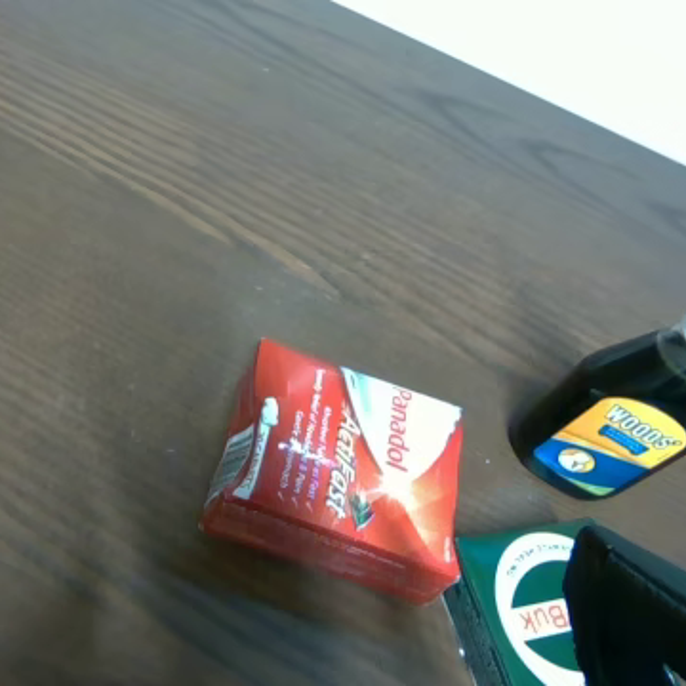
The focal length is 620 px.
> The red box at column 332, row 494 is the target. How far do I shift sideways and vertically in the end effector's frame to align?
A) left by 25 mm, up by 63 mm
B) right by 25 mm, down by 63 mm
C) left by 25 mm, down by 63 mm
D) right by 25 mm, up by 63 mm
B
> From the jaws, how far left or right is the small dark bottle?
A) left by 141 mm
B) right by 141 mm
B
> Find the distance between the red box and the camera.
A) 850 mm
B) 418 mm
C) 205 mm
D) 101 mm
C
